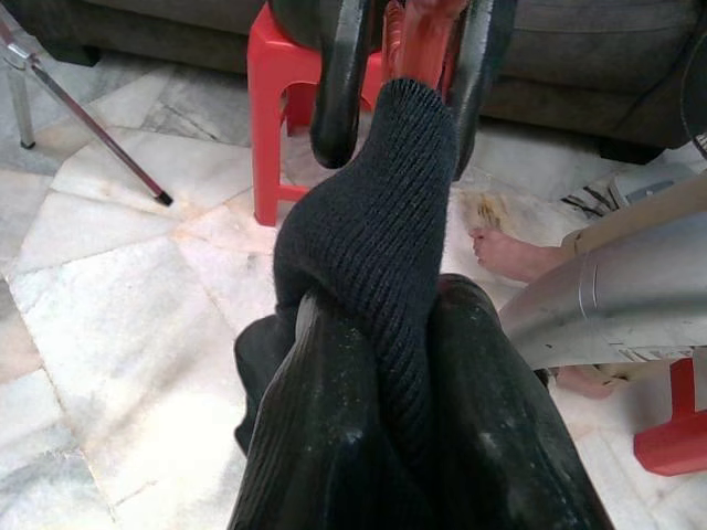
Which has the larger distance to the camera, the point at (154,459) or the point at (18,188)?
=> the point at (18,188)
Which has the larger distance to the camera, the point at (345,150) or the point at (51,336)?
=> the point at (51,336)
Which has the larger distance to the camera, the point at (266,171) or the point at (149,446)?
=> the point at (266,171)
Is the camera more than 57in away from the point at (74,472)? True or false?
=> false
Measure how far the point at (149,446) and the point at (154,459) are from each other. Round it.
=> 1in
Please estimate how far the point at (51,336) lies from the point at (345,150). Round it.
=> 35in
